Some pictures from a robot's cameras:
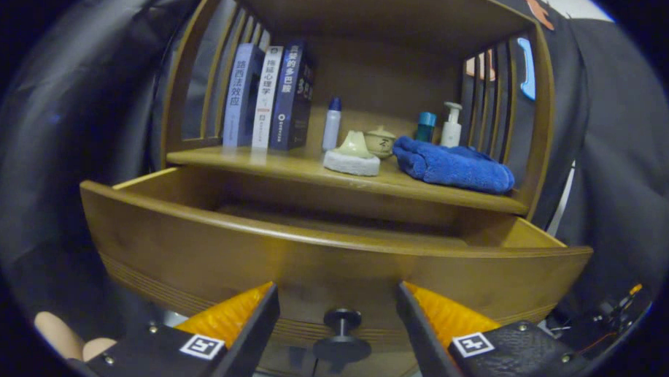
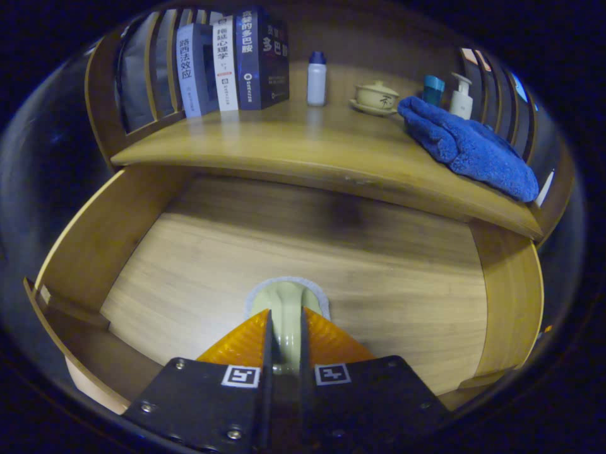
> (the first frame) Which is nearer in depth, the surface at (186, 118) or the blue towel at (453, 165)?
the blue towel at (453, 165)
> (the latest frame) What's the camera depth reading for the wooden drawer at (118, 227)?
7.1 inches
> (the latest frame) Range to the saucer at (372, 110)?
10.8 inches
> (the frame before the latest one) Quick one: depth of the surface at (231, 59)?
15.0 inches
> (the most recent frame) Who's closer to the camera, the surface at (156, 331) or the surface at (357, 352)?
the surface at (357, 352)
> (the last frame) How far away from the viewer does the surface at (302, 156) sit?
5.8 inches
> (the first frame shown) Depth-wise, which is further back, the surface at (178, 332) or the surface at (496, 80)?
the surface at (496, 80)
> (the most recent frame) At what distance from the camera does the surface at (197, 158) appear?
5.9 inches
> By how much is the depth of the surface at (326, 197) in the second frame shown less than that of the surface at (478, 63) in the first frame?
4.8 inches
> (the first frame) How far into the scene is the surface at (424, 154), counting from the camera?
12.6 inches
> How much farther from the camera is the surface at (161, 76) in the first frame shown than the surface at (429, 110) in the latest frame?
13.5 inches
